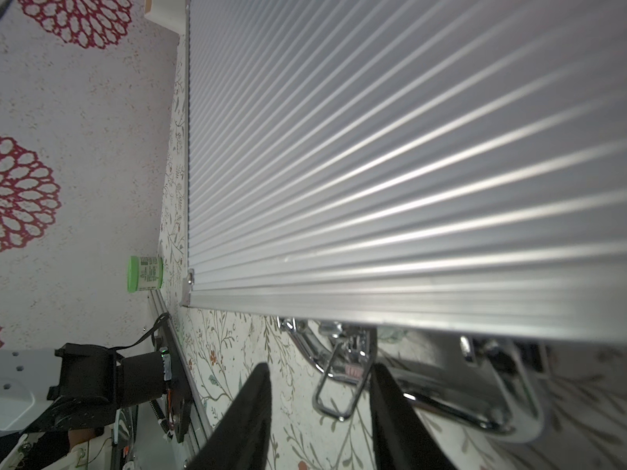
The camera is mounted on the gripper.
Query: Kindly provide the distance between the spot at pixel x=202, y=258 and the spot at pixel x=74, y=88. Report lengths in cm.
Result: Approx. 61.7 centimeters
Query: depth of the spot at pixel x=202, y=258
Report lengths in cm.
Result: Approx. 14.0 centimeters
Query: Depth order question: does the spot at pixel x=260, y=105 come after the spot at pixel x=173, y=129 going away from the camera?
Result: No
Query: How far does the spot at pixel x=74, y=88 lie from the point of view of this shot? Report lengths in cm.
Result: Approx. 51.5 centimeters
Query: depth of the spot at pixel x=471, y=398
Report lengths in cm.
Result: Approx. 9.3 centimeters
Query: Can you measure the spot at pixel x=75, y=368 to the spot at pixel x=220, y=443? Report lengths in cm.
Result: Approx. 37.7 centimeters
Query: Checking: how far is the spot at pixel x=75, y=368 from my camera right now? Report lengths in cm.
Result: Approx. 31.8 centimeters
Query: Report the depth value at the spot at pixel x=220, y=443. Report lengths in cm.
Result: Approx. 6.3 centimeters
